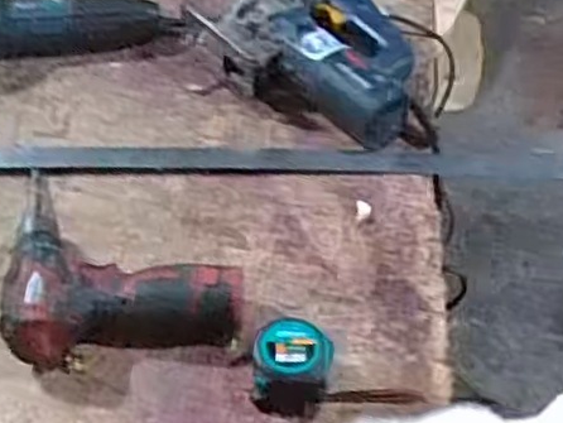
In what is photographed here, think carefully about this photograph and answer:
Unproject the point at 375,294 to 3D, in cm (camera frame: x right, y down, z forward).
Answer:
(8.0, 7.1, 74.6)

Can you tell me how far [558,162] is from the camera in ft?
5.974

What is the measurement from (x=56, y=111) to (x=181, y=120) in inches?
5.29

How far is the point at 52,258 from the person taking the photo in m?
0.730

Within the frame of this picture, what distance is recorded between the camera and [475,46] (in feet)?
6.476

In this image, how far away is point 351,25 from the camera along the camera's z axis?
0.929 meters

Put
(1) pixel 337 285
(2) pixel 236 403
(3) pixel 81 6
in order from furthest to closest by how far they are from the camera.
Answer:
(3) pixel 81 6, (1) pixel 337 285, (2) pixel 236 403

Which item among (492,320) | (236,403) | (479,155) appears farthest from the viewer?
(479,155)

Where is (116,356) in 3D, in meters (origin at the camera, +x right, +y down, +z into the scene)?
(-0.133, 0.117, 0.708)

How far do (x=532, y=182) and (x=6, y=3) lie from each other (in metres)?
1.181

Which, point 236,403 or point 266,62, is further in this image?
point 266,62

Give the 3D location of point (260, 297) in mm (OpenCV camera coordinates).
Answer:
(-18, 73, 746)

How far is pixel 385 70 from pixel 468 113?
1.098 m

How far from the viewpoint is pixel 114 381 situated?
2.288ft

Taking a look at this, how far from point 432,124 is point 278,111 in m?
0.156

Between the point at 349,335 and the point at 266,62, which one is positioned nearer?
the point at 349,335

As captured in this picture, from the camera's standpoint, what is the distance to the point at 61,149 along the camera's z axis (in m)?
0.861

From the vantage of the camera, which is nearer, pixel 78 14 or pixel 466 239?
pixel 78 14

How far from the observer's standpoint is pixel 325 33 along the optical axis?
0.883m

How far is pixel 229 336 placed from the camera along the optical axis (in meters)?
0.708

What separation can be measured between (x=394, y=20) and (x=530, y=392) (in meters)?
0.754

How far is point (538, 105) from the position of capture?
1924 mm

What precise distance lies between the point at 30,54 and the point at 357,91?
37.5 centimetres
